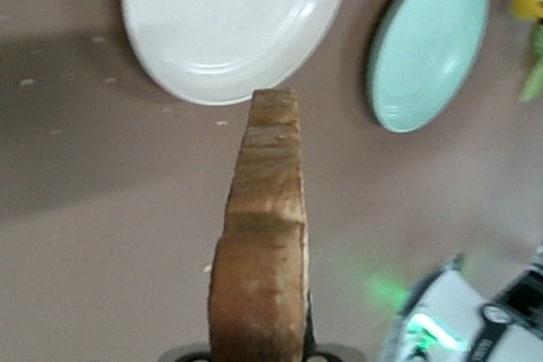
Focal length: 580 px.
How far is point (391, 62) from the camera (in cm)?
62.0
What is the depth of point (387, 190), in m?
0.749
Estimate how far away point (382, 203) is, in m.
0.755
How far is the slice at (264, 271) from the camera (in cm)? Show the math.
Physical span ≈ 2.0 cm
Edge pixels: (211, 271), (307, 271)
Span in pixels = 307 − 211 = 96 px
Depth = focal length × physical span / span in pixels = 580 × 2.0 / 96 = 12.1 cm
